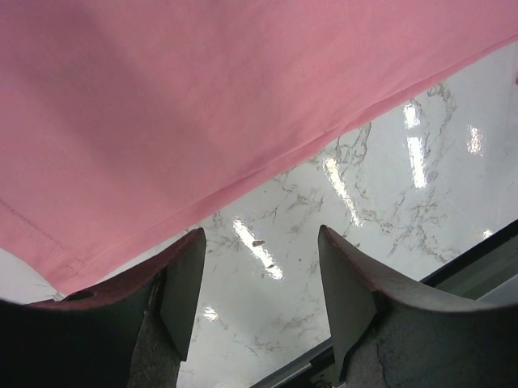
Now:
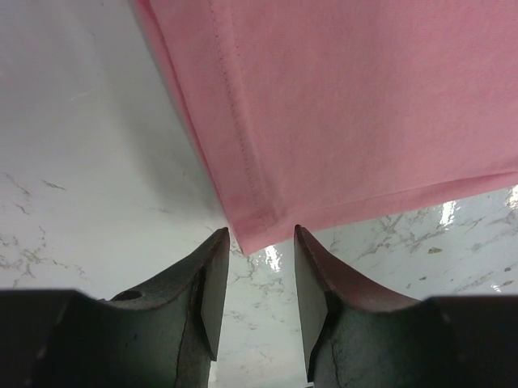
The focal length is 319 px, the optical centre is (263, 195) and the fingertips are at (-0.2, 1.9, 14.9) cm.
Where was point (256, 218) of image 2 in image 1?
[63, 268]
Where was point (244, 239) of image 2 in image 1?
[60, 285]
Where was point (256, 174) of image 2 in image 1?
[41, 237]
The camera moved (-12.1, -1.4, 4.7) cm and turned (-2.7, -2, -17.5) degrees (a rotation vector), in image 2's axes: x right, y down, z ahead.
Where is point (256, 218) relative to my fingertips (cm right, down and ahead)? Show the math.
In image 1: (63, 268)
Lens distortion: small
With the camera's turn undone = (63, 268) rotated by (2.7, 2, 17.5) degrees = (69, 191)
Parallax in x = 69 - 256 = -187 px
Pixels from centre = 69 - 263 = -194 px
Depth = (focal length * move right - pixels from centre * move ahead) / parallax = (319 * (-12.1) - (-194) * 4.7) / (-187) = (-3859.9 - (-911.8)) / (-187) = -2948.1 / (-187) = 15.8 cm
Right of the camera = (x - centre x) * depth / focal length = (256 - 263) * 15.8 / 319 = -0.3 cm
Down from the camera = (y - centre y) * depth / focal length = (218 - 195) * 15.8 / 319 = 1.1 cm
Offset = (right, down, depth) - fingertips = (-0.3, 1.1, 15.8) - (-0.2, 1.9, 14.9) = (-0.1, -0.8, 0.9) cm
Would closing now pinch that exact spot? maybe
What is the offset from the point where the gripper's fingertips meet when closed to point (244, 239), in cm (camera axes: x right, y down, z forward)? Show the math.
In image 1: (60, 285)
Lens distortion: small
With the camera's turn undone = (60, 285) rotated by (2.7, 2, 17.5) degrees = (62, 206)
Parallax in x = 62 - 244 = -182 px
Pixels from centre = 62 - 263 = -201 px
Depth = (focal length * move right - pixels from centre * move ahead) / parallax = (319 * (-12.1) - (-201) * 4.7) / (-182) = (-3859.9 - (-944.7)) / (-182) = -2915.2 / (-182) = 16.0 cm
Right of the camera = (x - centre x) * depth / focal length = (244 - 263) * 16.0 / 319 = -1.0 cm
Down from the camera = (y - centre y) * depth / focal length = (239 - 195) * 16.0 / 319 = 2.2 cm
Offset = (right, down, depth) - fingertips = (-1.0, 2.2, 16.0) - (-0.2, 1.9, 14.9) = (-0.8, 0.3, 1.1) cm
Would closing now pinch that exact spot? maybe
